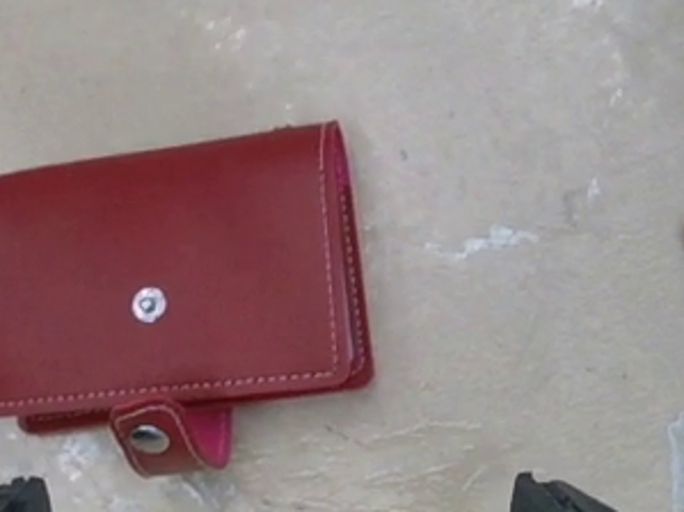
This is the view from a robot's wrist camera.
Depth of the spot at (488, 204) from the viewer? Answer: 27.6 centimetres
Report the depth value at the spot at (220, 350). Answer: 25.5 centimetres
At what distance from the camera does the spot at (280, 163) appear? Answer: 26.6 centimetres
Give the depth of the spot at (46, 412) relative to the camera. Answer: 26.2 centimetres
